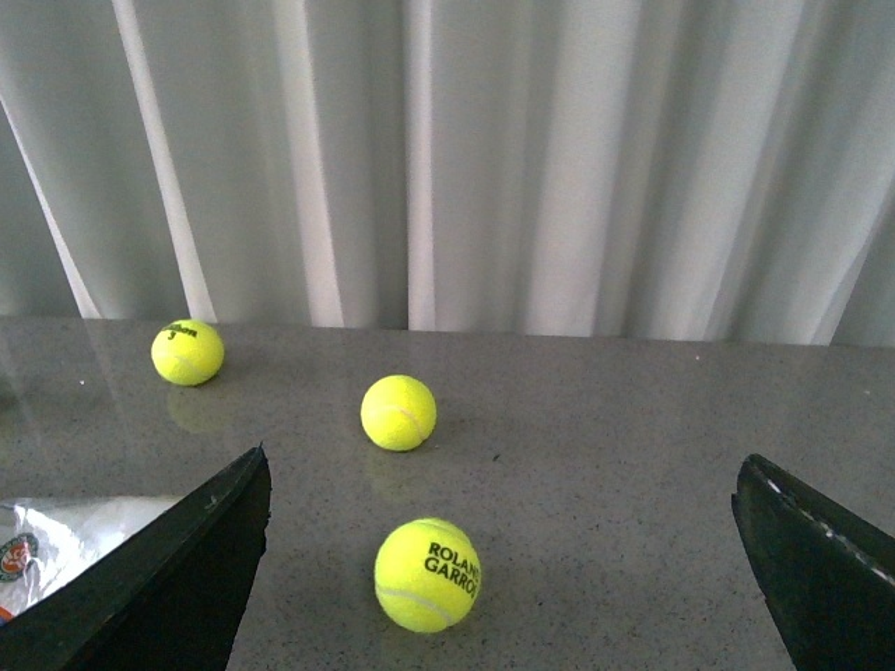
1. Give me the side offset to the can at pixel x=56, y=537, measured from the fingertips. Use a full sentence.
Measured left/right from the fingertips, the can at pixel x=56, y=537 sits 0.260 m left.
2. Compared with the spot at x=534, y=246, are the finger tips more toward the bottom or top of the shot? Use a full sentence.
The finger tips are nearer the bottom of the shot than the spot at x=534, y=246.
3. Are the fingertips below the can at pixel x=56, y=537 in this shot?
No.
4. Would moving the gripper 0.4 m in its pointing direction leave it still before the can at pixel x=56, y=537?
no
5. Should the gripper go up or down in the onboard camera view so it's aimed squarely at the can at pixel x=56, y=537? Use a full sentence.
In the wrist camera image, pointing straight at the can at pixel x=56, y=537 requires the gripper to move down.
